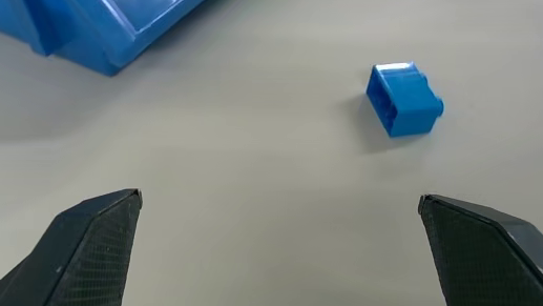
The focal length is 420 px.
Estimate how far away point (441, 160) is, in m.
0.17
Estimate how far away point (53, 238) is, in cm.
6.9
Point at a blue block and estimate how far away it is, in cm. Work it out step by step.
Location: (403, 99)
Edge pixels: (384, 64), (424, 134)
Size in the image = √((424 − 384)² + (134 − 64)²) = 81 px
Actual size ≈ 3.6 cm
Distance = focal length × actual size / size in the image = 420 × 3.6 / 81 = 18.7 cm
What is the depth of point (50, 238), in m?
0.07
